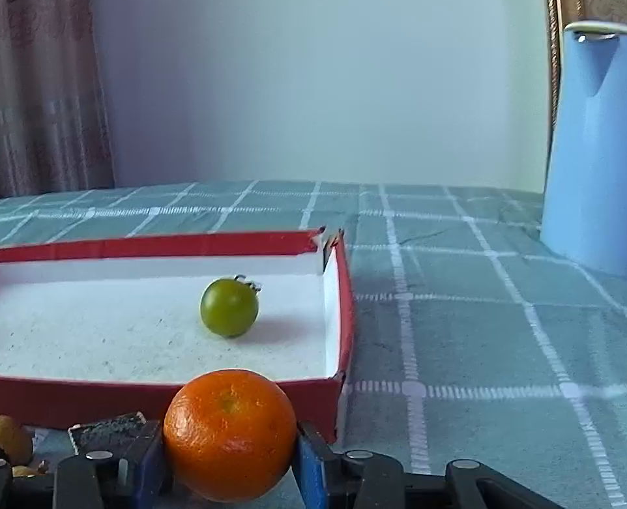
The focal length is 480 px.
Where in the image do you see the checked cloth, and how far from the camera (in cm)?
(528, 377), 25.3 cm

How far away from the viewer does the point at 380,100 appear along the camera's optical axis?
1.121 m

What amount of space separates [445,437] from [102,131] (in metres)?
1.459

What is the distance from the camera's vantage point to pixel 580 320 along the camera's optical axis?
314 millimetres

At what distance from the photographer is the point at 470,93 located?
1.040 metres

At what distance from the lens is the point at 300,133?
47.83 inches

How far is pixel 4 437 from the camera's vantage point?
16.8 cm

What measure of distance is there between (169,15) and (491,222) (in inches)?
43.10

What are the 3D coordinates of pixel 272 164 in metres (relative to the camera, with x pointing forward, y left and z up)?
(1.269, 0.102, 0.237)

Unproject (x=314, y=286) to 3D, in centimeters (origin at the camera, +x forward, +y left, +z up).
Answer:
(35.9, -0.1, -2.3)

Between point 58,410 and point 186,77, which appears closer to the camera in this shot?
point 58,410

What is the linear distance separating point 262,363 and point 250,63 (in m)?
1.089

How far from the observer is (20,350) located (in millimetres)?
270

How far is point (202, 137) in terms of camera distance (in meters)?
1.311

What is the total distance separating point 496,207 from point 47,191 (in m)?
1.210

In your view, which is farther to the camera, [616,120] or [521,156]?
[521,156]

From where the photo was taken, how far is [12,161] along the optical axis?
1.046m

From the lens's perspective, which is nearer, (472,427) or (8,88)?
(472,427)
